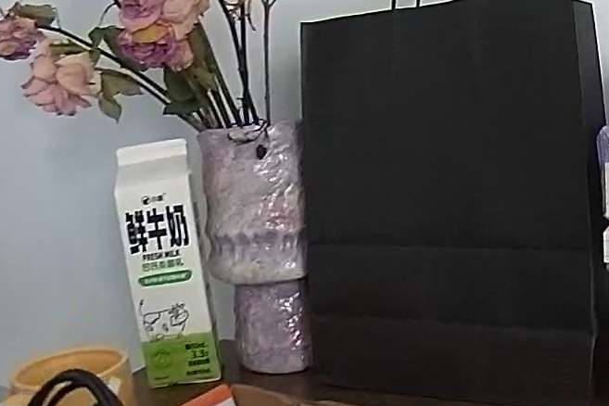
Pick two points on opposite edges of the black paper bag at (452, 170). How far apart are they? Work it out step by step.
Actual size ≈ 32.5 cm
Opposite edges: (452, 1), (452, 398)
Apparent size = 398 - 1 = 397 px
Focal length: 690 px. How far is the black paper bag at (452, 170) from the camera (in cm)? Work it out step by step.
Depth = focal length × actual size / apparent size = 690 × 32.5 / 397 = 56.5 cm
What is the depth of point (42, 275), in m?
0.991
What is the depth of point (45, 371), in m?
0.500
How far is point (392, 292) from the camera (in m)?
0.583
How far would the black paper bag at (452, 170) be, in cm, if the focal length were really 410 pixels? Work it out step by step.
Depth = focal length × actual size / apparent size = 410 × 32.5 / 397 = 33.6 cm
